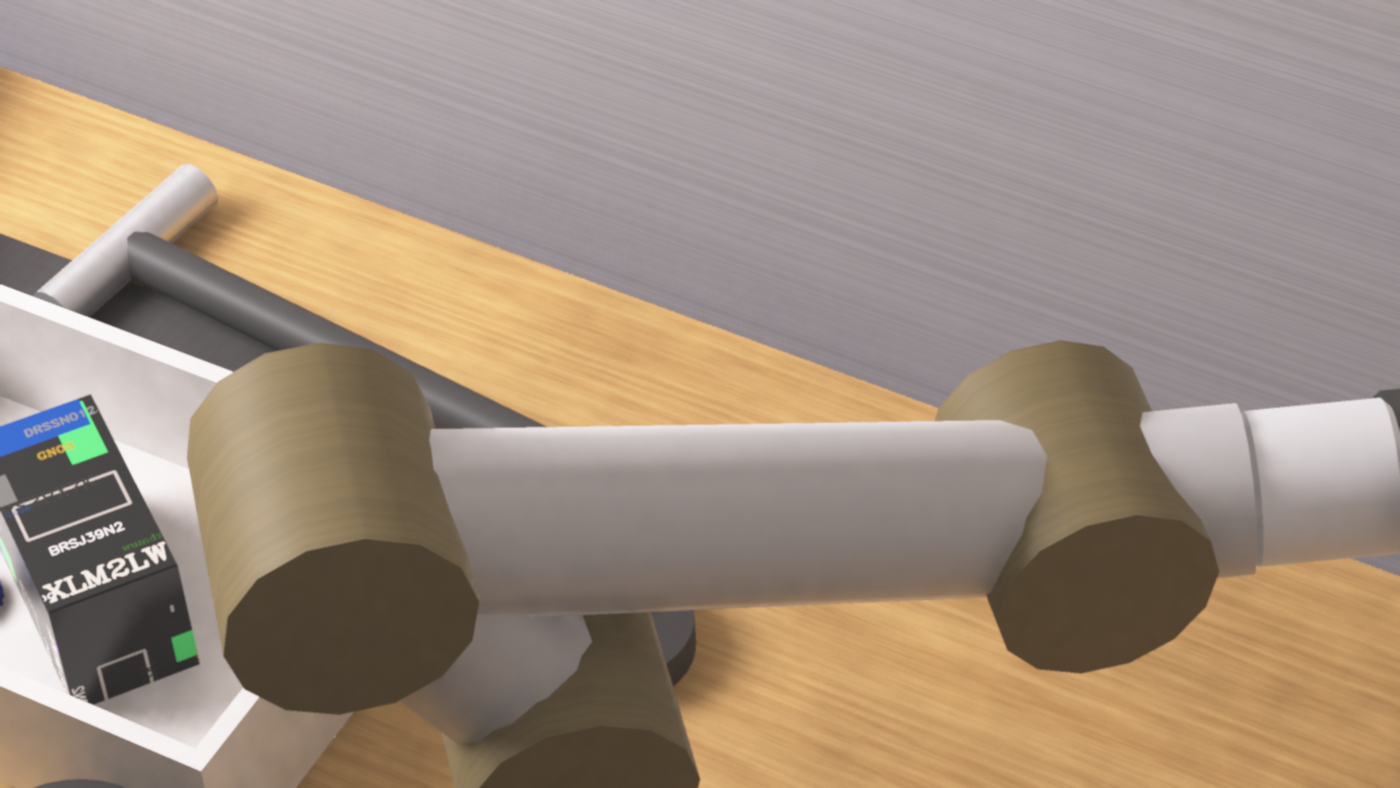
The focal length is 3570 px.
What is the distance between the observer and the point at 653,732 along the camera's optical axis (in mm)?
1342

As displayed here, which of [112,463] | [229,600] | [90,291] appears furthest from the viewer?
[90,291]

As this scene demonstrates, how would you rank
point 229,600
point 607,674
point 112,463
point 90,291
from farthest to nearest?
point 90,291 > point 112,463 > point 607,674 > point 229,600

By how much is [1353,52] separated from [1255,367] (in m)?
0.250

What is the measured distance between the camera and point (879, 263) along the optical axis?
6.973 feet

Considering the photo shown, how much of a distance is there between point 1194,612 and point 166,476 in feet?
1.722

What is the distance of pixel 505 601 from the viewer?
4.285 ft

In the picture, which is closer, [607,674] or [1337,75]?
[607,674]

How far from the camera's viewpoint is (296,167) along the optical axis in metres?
2.356

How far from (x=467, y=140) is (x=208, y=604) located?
0.665 metres

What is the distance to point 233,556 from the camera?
4.107ft

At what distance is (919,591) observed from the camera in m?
1.393

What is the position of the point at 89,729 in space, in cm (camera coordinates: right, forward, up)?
(-25.7, 150.3, -14.1)

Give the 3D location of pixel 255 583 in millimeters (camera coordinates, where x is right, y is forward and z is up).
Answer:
(-154, 1234, -65)

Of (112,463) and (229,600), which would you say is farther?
(112,463)

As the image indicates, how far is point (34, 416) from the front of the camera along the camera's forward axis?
64.19 inches

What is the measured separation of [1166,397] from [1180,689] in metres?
0.512

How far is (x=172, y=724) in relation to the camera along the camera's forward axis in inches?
62.59

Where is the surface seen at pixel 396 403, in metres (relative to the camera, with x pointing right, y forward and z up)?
(-0.110, 1.294, -0.003)

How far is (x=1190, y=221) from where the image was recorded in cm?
197.1

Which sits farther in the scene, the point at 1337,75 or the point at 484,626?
the point at 1337,75

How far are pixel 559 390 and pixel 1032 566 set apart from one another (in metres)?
0.400

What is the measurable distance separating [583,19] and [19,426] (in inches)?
23.37
